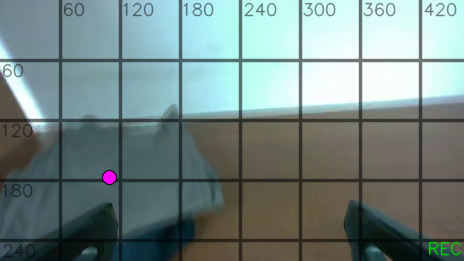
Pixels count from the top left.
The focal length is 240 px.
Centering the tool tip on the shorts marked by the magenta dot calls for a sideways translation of 16.3 cm to the left.
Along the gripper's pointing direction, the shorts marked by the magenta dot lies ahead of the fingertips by 17.8 cm.
